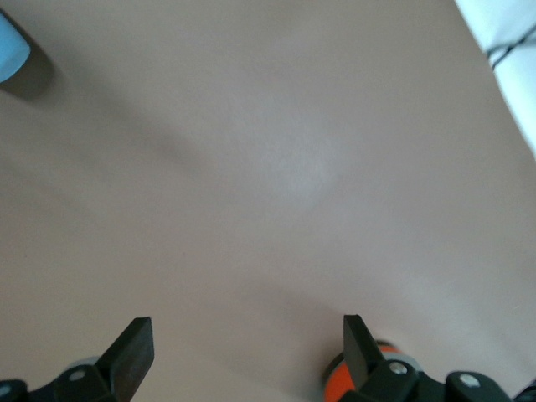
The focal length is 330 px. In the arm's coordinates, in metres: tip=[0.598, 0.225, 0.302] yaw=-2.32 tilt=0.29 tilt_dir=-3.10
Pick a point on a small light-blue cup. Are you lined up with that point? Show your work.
Small light-blue cup: pixel (15, 49)
Where the gripper would land: (214, 179)
Error right in the image ≈ -0.184 m
Error up in the image ≈ 0.152 m
Image right, in the arm's axes = (cos(yaw), sin(yaw)) = (cos(-2.32), sin(-2.32)) = (-0.681, -0.732)
Image up, in the arm's axes = (-sin(yaw), cos(yaw)) = (0.732, -0.681)
Move = error right · image right + error up · image up = -0.184 · (-0.681, -0.732) + 0.152 · (0.732, -0.681) = (0.237, 0.031) m
Goal = tip + move = (0.598, 0.225) + (0.237, 0.031) = (0.835, 0.256) m
Length of the move = √(0.237² + 0.031²) = 0.239 m
Lined up (within 0.02 m)? 0.239 ≥ 0.02, so no
